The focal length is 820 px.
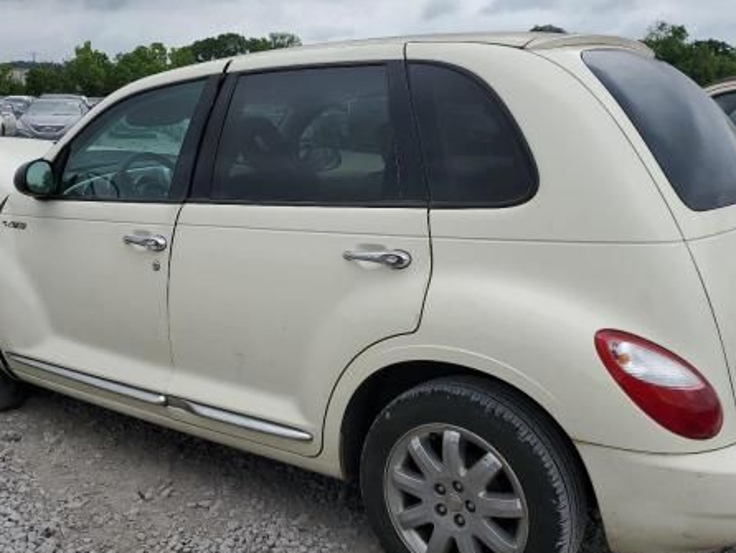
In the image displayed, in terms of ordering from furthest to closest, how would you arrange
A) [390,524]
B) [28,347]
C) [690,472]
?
[28,347] > [390,524] > [690,472]

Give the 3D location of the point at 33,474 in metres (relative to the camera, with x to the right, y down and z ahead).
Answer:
(-1.44, 0.85, 3.47)

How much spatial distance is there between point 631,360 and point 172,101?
209 centimetres

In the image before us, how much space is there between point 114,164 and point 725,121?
2.46 m

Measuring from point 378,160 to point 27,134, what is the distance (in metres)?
19.2

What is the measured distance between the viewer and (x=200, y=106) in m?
3.18

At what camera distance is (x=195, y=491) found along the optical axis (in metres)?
3.36

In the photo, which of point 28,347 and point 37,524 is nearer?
point 37,524

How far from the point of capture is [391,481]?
8.61ft

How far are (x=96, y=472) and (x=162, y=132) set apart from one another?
1.49m

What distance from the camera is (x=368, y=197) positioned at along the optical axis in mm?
2666

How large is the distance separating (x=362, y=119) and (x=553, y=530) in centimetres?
144

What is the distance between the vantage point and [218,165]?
307cm

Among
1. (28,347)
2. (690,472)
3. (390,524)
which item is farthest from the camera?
(28,347)

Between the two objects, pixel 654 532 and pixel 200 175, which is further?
pixel 200 175

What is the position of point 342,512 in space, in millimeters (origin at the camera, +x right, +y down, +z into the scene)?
(-102, 935, 3223)

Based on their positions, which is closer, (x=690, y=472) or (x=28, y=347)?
(x=690, y=472)

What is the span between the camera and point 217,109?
3130 millimetres

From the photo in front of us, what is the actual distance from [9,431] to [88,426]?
36cm

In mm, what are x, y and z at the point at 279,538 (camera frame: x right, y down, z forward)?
(-329, 976, 3022)

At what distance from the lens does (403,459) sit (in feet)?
8.52

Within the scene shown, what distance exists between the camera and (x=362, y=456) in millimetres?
2705

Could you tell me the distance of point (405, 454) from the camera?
2.59m
